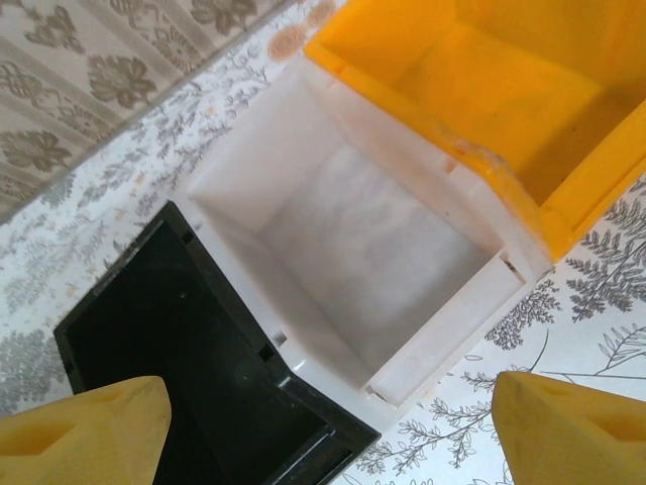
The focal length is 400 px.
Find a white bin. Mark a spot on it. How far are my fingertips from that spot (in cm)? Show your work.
Where the fingertips would meet: at (331, 392), depth ≈ 9.3 cm
White bin: at (370, 255), depth ≈ 26.6 cm
Ahead = object depth - fingertip depth = 26.6 - 9.3 = 17.3 cm
Right of the fingertips ≈ 2.9 cm
Down from the fingertips ≈ -2.7 cm
Total distance = √(ahead² + right² + down²) = √(17.3² + 2.9² + (-2.7)²) = 17.7 cm
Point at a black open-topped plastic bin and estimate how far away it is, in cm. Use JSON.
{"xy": [165, 315], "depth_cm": 28.8}
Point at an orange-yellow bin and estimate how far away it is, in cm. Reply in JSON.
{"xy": [535, 81], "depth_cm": 25.3}
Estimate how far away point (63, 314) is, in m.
0.381
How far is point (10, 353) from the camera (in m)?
0.398
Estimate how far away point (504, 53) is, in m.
0.268
